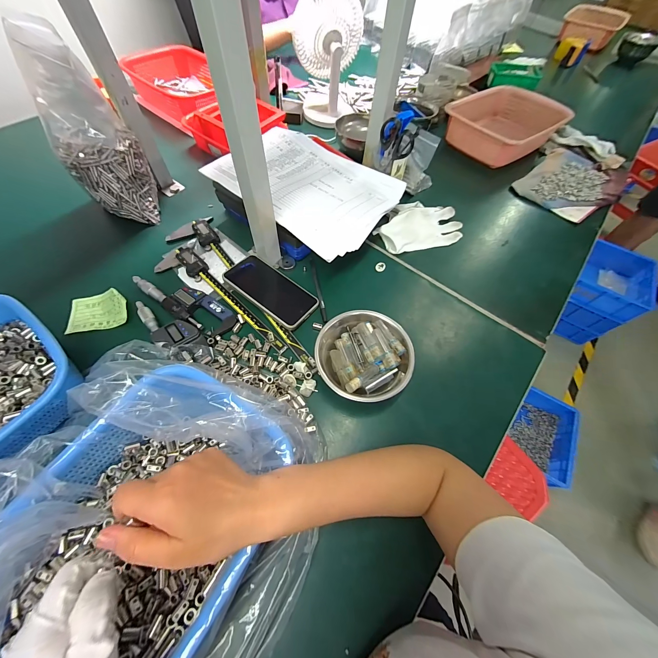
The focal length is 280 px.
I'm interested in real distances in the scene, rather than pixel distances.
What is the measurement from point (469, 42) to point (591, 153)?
0.63 metres

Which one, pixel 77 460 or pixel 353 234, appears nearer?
pixel 77 460

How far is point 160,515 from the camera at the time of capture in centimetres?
19.6

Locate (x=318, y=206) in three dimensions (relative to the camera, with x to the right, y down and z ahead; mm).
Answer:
(-18, -209, 469)

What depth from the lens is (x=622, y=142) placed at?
1417 millimetres

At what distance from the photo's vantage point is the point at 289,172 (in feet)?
1.68

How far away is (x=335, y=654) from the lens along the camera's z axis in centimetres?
26.3

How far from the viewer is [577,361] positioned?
54.35 inches

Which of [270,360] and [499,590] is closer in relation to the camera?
[499,590]

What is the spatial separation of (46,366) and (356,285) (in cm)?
44.9

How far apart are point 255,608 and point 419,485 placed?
0.672 ft

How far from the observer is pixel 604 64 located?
1243 millimetres

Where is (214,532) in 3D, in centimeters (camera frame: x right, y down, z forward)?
(-8.5, 15.2, 20.6)

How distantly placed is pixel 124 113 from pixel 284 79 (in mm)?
602

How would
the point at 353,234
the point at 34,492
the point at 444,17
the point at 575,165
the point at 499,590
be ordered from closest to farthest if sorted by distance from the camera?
the point at 499,590, the point at 34,492, the point at 353,234, the point at 575,165, the point at 444,17

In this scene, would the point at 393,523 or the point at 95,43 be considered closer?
the point at 393,523

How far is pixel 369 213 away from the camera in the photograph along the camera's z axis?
0.47m

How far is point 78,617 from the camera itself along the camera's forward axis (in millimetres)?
185

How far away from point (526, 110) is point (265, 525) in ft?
3.68

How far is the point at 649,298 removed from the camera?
117.0 centimetres

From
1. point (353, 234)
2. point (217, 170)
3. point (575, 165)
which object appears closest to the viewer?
point (353, 234)

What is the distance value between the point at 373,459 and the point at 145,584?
255 millimetres

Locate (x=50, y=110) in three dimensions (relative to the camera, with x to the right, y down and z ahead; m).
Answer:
(-0.419, -0.329, 0.416)
